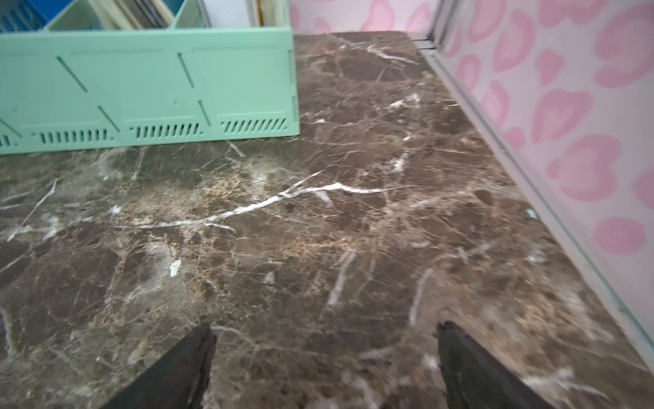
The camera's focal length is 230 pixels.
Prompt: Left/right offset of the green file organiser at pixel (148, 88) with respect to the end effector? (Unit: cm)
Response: left by 14.3

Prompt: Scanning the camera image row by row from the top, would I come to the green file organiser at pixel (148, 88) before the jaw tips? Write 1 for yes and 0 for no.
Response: 1

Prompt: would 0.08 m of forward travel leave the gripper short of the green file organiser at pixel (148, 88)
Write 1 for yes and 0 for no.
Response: 1

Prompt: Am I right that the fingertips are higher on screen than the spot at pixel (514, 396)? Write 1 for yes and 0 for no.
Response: 1

